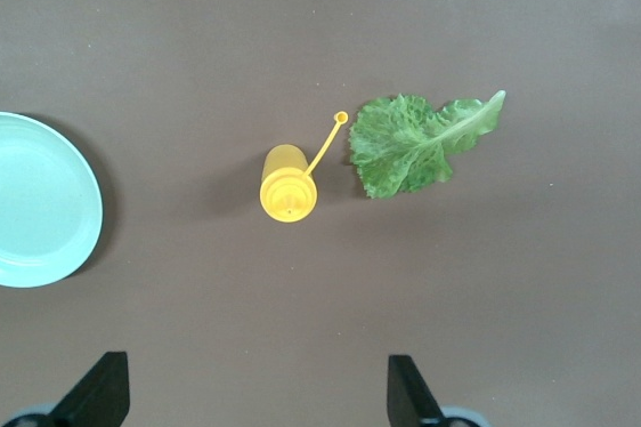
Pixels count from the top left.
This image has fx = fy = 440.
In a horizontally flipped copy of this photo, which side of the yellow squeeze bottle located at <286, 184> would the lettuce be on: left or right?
left
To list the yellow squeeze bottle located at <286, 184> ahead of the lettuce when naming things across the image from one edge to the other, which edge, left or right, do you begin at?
left
